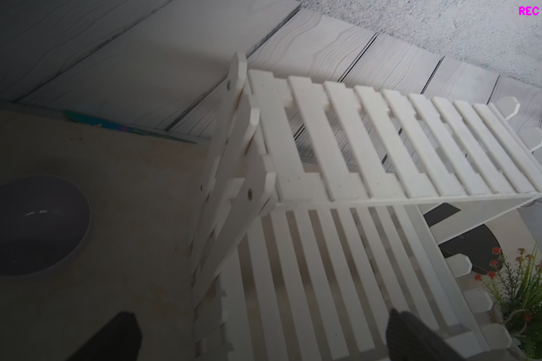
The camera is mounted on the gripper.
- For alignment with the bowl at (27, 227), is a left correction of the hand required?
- yes
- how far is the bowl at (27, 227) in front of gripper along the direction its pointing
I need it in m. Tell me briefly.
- 0.202 metres forward.
